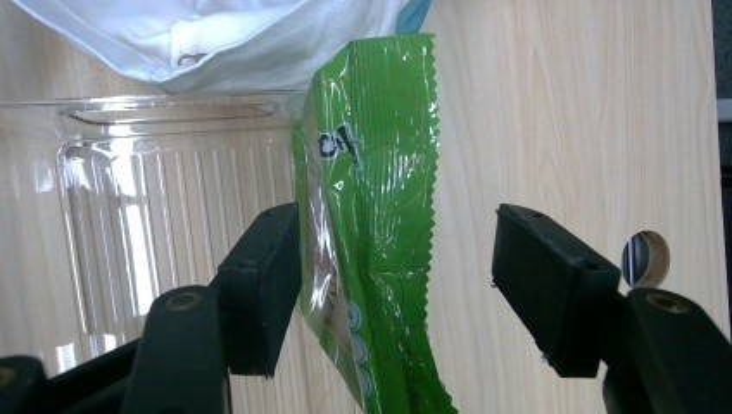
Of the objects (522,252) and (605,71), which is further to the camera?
(605,71)

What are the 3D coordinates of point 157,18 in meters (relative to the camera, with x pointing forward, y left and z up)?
(0.155, 0.086, 0.079)

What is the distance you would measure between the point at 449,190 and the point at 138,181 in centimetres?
19.2

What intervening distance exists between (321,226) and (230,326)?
32 millimetres

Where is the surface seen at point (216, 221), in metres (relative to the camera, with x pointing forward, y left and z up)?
(0.223, 0.088, -0.009)

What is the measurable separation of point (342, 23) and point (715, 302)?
0.383m

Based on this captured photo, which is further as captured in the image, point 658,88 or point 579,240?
point 658,88

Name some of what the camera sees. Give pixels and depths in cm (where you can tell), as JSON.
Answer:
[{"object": "white bag", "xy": [214, 35], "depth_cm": 15.0}, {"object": "clear plastic tray", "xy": [130, 197]}, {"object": "packet", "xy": [372, 214], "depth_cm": 9.7}]

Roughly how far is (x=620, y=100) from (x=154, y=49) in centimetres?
31.4

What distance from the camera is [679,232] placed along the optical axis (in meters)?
0.305

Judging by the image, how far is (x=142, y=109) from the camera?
0.212 meters

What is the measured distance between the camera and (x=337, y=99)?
0.096m

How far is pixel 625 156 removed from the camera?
290mm

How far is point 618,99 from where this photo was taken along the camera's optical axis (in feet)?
0.943

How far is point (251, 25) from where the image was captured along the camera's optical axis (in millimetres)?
156

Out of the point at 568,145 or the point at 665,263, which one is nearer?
the point at 568,145

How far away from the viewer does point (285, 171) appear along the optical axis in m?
0.231

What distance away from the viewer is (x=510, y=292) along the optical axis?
0.095 metres
